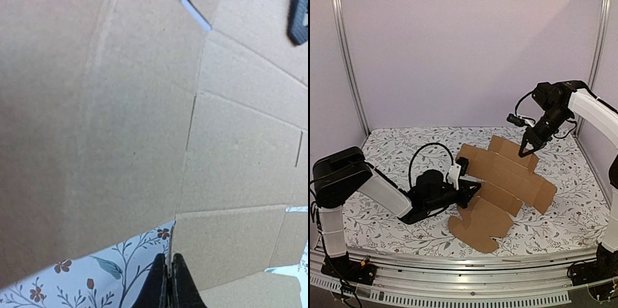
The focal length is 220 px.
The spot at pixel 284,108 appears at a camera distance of 130 millimeters.
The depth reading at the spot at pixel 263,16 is 105 millimeters.
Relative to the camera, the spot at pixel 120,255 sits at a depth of 185 millimeters.
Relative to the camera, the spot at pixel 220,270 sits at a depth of 130 millimeters.
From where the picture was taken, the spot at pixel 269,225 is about 144 millimeters away.
